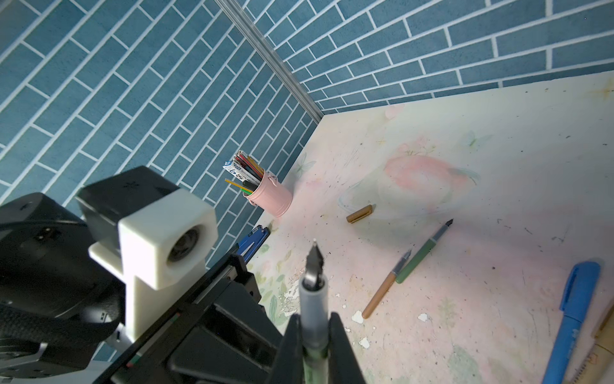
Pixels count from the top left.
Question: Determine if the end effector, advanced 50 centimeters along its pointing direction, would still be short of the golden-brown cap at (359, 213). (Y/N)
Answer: N.

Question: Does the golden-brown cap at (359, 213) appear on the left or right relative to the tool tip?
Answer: right

